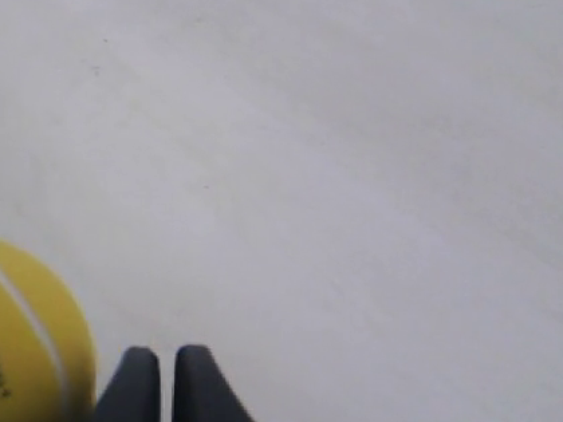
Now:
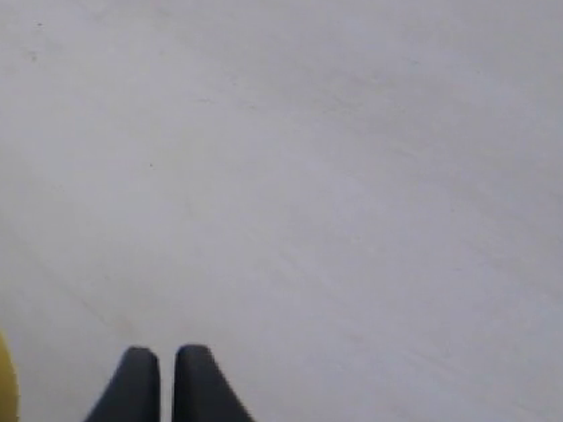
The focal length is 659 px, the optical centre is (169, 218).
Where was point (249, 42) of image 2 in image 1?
[321, 77]
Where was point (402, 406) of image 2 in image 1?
out of view
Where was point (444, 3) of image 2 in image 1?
[523, 54]
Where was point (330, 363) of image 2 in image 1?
[387, 410]
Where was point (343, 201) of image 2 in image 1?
[409, 246]
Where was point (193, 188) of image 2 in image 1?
[256, 218]
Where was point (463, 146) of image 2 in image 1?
[536, 201]
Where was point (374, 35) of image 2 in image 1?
[449, 81]
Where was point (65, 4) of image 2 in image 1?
[138, 26]
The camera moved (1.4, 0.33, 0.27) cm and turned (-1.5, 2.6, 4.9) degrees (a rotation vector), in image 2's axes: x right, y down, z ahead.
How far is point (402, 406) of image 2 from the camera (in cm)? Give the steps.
Match in image 1: out of view, so can't triangulate
Depth by eye ≈ 22.5 cm
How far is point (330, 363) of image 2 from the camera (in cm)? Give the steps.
Match in image 1: (387, 410)
Lens distortion: small
Without the rotation = (387, 410) rotated by (1.5, -2.6, -4.9) degrees = (367, 371)
Parallax in x = 367 − 330 = 37 px
Pixels from centre = 367 − 169 = 198 px
Depth = (focal length × move right − pixels from centre × move ahead) ÷ parallax = (659 × 1.4 − 198 × 0.27) ÷ 37 = (922.6 − 53.46) ÷ 37 = 869.14 ÷ 37 = 23.5 cm
